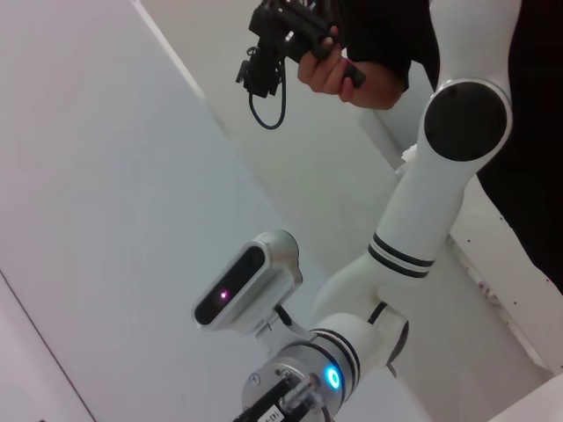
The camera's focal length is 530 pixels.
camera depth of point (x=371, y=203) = 1903 mm.
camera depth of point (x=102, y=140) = 757 mm.
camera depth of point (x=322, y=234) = 1868 mm.
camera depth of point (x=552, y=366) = 1847 mm.
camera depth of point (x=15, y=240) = 765 mm.
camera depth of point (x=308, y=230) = 1865 mm.
